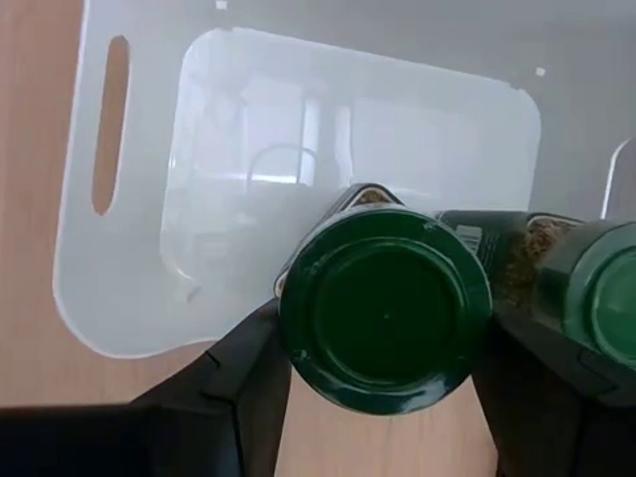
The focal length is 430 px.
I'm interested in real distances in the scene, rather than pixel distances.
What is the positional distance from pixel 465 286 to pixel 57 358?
196 millimetres

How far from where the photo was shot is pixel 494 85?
0.210 metres

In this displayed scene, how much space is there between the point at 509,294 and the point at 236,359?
0.311 ft

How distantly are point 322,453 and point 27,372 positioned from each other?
5.74 inches

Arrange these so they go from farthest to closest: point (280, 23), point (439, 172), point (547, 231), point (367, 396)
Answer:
1. point (439, 172)
2. point (280, 23)
3. point (547, 231)
4. point (367, 396)

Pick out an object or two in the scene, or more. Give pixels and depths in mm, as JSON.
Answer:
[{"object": "green lid", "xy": [294, 331], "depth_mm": 87}]

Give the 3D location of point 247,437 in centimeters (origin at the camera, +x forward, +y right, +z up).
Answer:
(6.4, -1.1, -3.0)

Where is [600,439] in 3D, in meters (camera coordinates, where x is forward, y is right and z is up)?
(0.055, 0.038, -0.027)

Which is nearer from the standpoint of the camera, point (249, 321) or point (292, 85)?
point (249, 321)

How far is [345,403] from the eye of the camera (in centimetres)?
8.8

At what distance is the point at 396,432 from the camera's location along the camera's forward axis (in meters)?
0.221

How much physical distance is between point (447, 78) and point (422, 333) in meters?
0.161

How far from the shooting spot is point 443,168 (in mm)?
210

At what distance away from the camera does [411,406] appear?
88mm

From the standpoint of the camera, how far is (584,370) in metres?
0.068

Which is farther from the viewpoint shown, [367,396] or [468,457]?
[468,457]

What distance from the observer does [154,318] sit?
146mm

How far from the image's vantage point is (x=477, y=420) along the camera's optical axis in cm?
22.4
